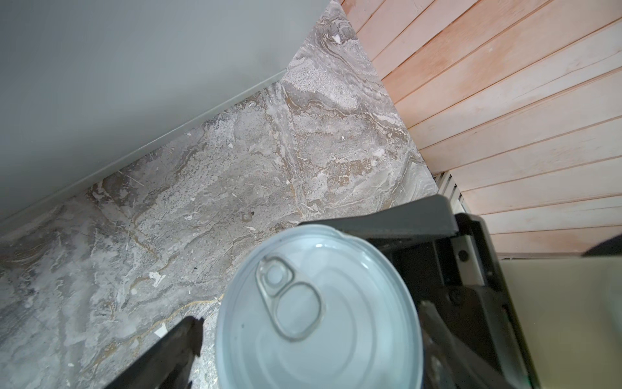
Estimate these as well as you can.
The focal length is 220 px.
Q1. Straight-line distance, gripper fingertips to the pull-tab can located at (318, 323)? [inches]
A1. Close to 0.6 inches.

